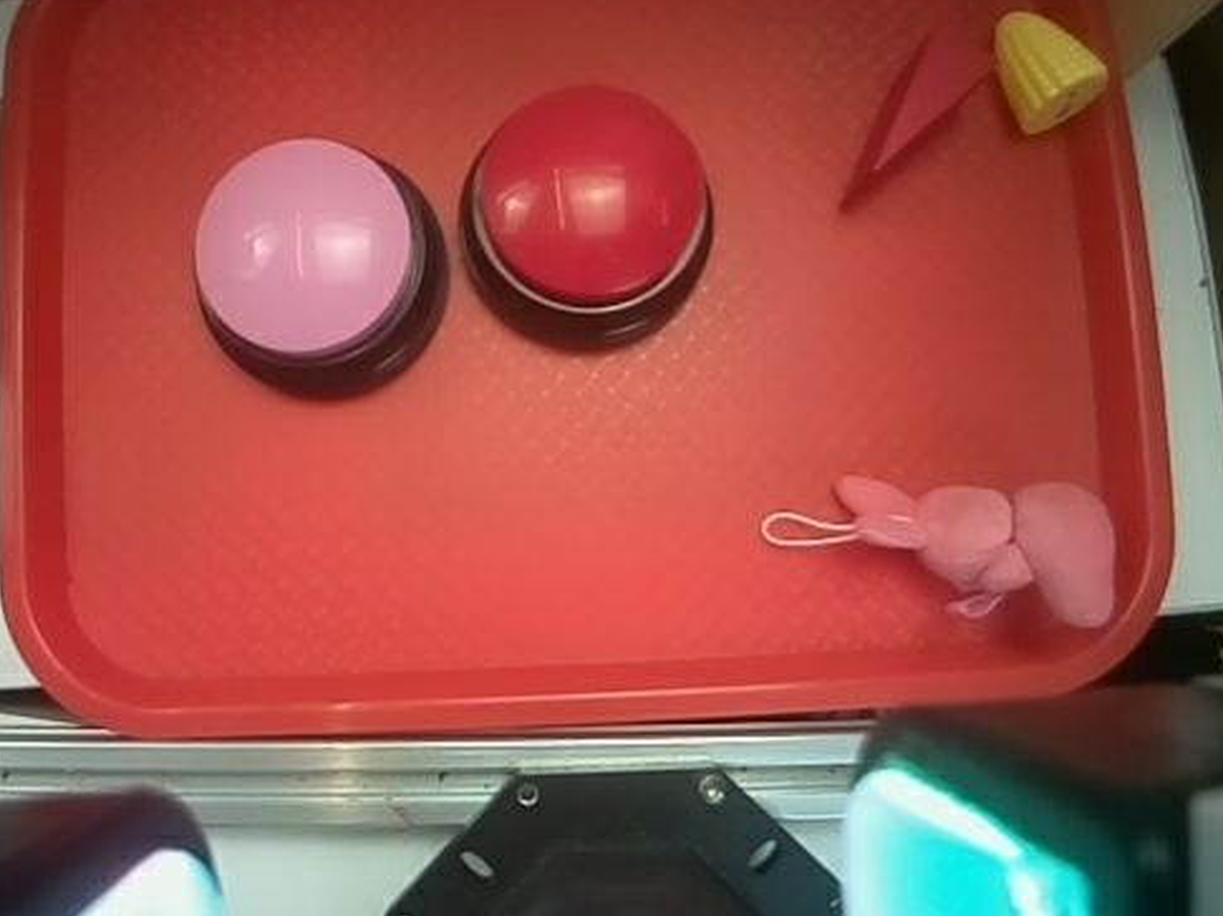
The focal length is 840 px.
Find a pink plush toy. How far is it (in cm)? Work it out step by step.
Location: (992, 543)
Opposite edges: (762, 526), (1114, 559)
Apparent size = √((1114 - 762)² + (559 - 526)²) = 354 px
Actual size ≈ 12.0 cm
Distance from the camera = focal length × actual size / apparent size = 840 × 12.0 / 354 = 28.5 cm
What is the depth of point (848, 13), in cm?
30.5
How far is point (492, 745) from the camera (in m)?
0.298
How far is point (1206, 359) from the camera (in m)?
0.306
